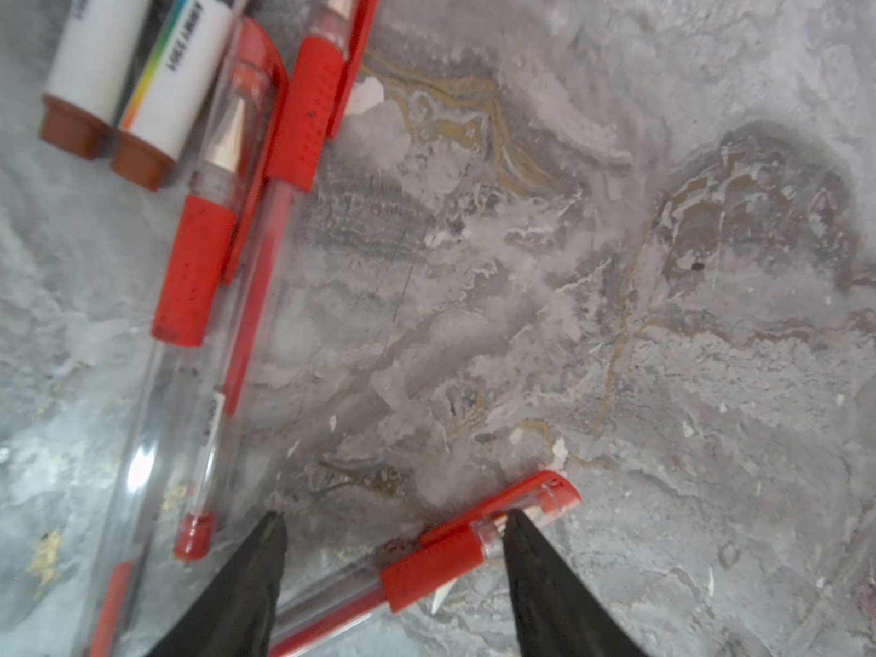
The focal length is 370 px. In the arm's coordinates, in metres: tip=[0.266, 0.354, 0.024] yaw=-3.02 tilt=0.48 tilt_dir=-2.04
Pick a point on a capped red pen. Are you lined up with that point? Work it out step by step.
Capped red pen: at (433, 560)
Where the gripper would land: (388, 508)
Offset right in the picture ≈ 0.012 m
Offset up in the picture ≈ -0.014 m
Picture right, in the arm's axes = (cos(yaw), sin(yaw)) = (cos(-3.02), sin(-3.02)) = (-0.993, -0.121)
Picture up, in the arm's axes = (-sin(yaw), cos(yaw)) = (0.121, -0.993)
Move = offset right × picture right + offset up × picture up = 0.012 × (-0.993, -0.121) + (-0.014) × (0.121, -0.993) = (-0.014, 0.012) m
New position = tip + move = (0.266, 0.354) + (-0.014, 0.012) = (0.252, 0.366) m
Distance to move = √((-0.014)² + 0.012²) = 0.018 m
Lined up (within 0.02 m)? 0.018 < 0.02, so yes
